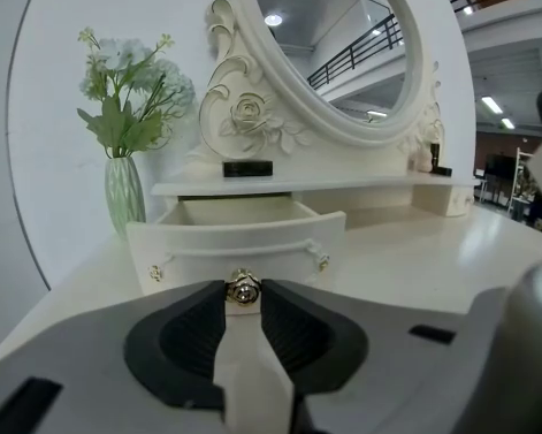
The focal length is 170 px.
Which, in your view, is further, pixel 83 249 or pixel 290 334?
pixel 83 249

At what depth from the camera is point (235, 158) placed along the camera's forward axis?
28.5 centimetres

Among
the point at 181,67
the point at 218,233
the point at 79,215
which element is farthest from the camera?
the point at 79,215

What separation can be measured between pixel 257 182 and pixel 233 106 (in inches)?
6.27

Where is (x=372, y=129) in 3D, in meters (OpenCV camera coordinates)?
(0.219, -0.175, 0.320)

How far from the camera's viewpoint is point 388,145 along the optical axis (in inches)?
13.74

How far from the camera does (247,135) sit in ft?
0.906

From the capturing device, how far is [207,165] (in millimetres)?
281

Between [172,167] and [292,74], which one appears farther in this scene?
[172,167]

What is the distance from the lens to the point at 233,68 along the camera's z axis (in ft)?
0.738

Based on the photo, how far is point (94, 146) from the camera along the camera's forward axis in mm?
228

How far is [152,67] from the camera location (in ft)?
0.427

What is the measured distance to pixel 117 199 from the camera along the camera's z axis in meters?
0.182

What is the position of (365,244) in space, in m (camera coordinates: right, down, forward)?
(0.140, 0.043, 0.250)

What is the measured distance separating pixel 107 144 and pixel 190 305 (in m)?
0.240

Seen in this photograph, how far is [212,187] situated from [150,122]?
137mm

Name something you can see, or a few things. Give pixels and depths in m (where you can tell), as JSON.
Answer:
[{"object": "mirror", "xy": [337, 23]}, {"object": "open drawer", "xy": [236, 240], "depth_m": 0.115}, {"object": "small gold knob", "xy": [242, 289], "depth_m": 0.111}]
